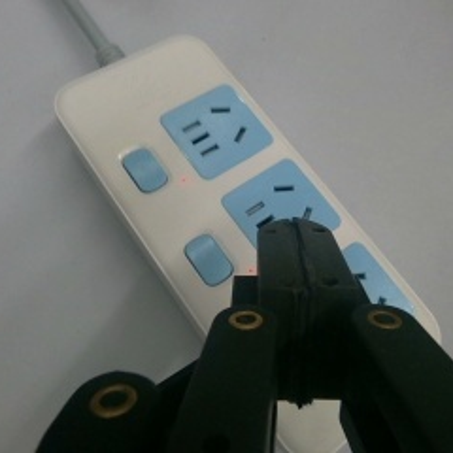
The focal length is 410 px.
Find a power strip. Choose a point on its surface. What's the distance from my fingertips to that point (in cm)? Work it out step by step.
Where the fingertips would meet: at (287, 253), depth: about 11.4 cm
Power strip: at (199, 168), depth: about 15.7 cm
Forward = object depth - fingertip depth = 15.7 - 11.4 = 4.3 cm
Right of the fingertips: about -3.0 cm
Down from the fingertips: about -3.0 cm
Straight-line distance = sqrt(forward^2 + right^2 + down^2) = sqrt(4.3^2 + (-3.0)^2 + (-3.0)^2) = 6.0 cm
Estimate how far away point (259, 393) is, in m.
0.052
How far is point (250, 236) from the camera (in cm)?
15.0
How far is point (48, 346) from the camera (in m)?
0.154
